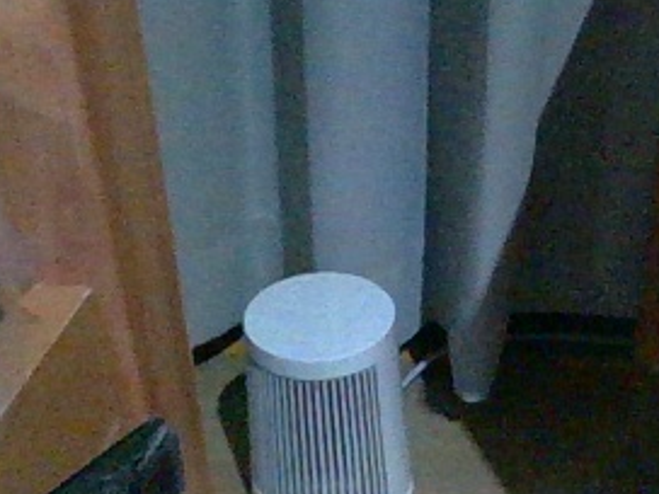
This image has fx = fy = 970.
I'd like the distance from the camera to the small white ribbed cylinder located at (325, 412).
72.9 centimetres
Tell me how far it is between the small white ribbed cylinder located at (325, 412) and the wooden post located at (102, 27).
43.5 centimetres
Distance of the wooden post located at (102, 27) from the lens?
35.0 centimetres
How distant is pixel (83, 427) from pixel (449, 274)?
52.4 centimetres
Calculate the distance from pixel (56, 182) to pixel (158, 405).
10.6 centimetres
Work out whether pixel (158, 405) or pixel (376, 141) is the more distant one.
pixel (376, 141)
